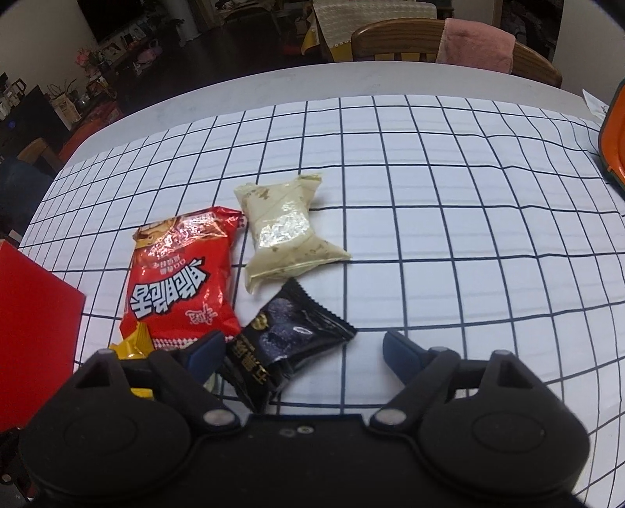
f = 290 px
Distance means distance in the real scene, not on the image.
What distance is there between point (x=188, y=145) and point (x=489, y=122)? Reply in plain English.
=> A string stretched from point (x=188, y=145) to point (x=489, y=122) would measure 34.9 cm.
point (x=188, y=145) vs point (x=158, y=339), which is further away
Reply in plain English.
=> Between point (x=188, y=145) and point (x=158, y=339), the object deeper in the scene is point (x=188, y=145).
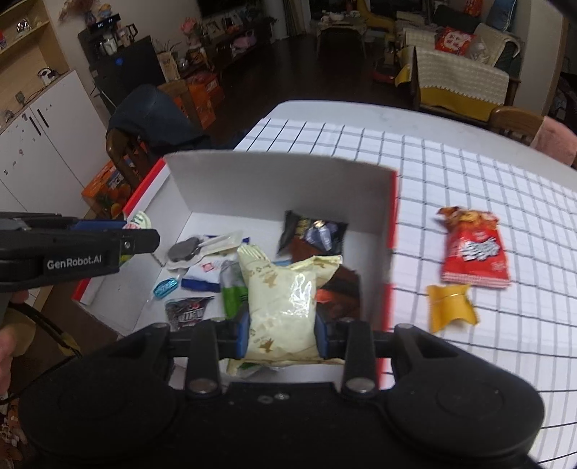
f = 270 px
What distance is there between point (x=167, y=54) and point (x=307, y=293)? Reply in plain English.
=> A string stretched from point (x=167, y=54) to point (x=307, y=293) would measure 265.3 cm.
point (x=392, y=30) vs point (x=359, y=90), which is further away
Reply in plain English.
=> Between point (x=392, y=30) and point (x=359, y=90), the object deeper in the scene is point (x=392, y=30).
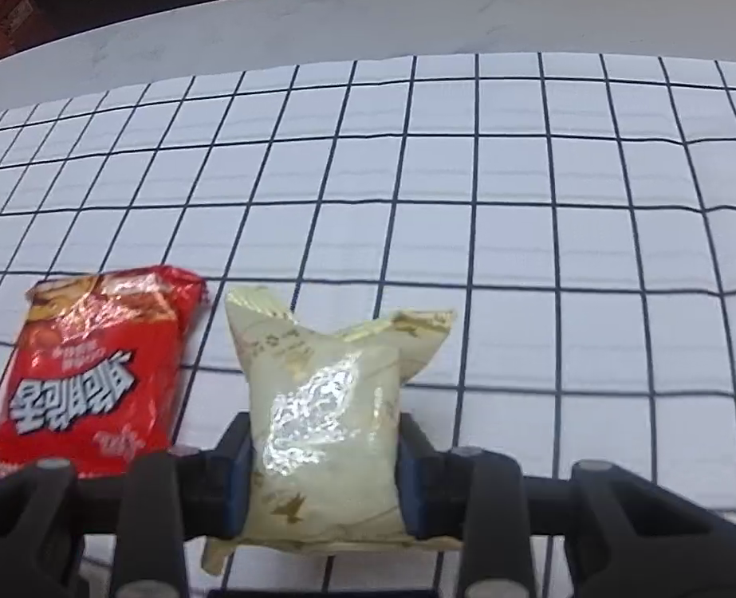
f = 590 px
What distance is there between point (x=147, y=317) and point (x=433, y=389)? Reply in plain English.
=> A string stretched from point (x=147, y=317) to point (x=433, y=389) would measure 12.5 cm.
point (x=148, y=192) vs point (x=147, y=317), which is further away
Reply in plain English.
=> Between point (x=148, y=192) and point (x=147, y=317), the object deeper in the scene is point (x=148, y=192).
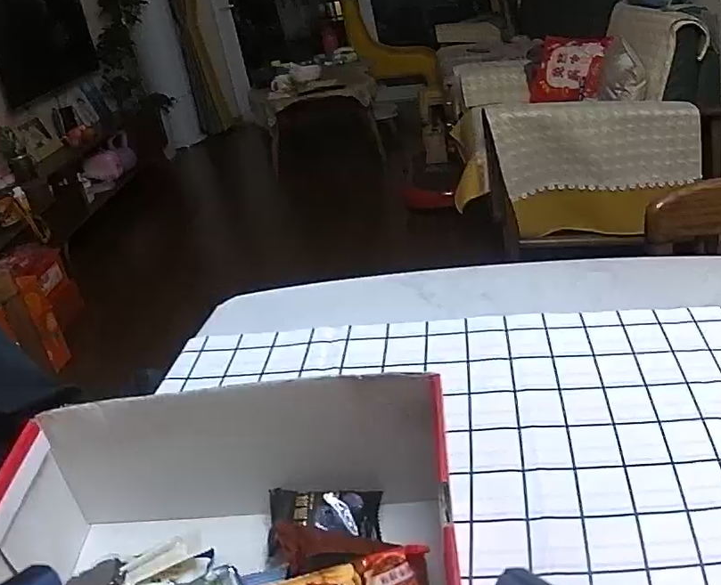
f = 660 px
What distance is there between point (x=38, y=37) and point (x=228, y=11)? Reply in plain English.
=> A string stretched from point (x=38, y=37) to point (x=228, y=11) would measure 168.1 cm.
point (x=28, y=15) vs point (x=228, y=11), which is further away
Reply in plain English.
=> Between point (x=28, y=15) and point (x=228, y=11), the object deeper in the scene is point (x=228, y=11).
